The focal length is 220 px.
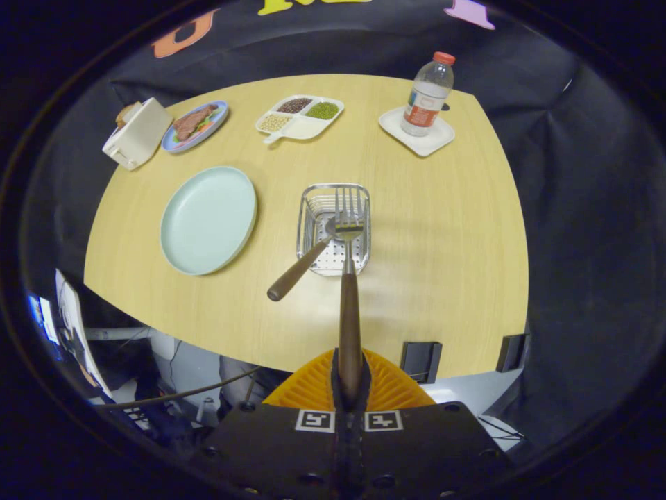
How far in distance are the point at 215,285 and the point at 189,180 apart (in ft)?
0.76

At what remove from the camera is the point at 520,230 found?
11.97 inches

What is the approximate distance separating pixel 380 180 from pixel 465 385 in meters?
0.93

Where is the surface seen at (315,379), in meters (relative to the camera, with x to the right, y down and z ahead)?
(-0.011, 0.075, 0.095)

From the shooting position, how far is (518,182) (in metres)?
0.62

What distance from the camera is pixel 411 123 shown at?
32.4cm

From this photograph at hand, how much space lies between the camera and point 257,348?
29.2 centimetres

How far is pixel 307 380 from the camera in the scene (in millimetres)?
93

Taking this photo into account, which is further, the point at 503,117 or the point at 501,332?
the point at 503,117

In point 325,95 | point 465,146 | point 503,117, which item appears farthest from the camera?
point 503,117

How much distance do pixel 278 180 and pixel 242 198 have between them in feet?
0.23

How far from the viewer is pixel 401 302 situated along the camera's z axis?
29.6cm

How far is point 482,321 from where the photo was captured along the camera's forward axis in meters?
0.28

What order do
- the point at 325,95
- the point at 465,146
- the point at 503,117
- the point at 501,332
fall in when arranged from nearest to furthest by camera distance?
the point at 501,332 → the point at 465,146 → the point at 325,95 → the point at 503,117

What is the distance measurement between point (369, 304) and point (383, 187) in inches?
8.24

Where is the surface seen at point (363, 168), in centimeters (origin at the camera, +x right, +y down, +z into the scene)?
(4.9, -15.8, 35.2)

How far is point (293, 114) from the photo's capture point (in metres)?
0.38

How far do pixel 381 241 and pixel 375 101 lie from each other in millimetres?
396

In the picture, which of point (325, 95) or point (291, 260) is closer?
point (291, 260)

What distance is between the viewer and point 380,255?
314mm

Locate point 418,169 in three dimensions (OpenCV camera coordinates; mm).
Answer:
(145, -162, 345)

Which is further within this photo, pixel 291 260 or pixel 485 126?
pixel 485 126
